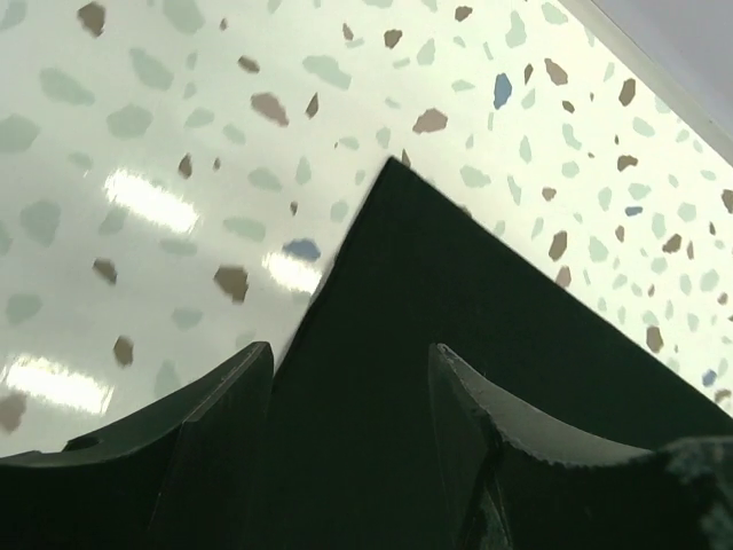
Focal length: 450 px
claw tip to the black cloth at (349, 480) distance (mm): 132
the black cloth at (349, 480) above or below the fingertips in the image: below
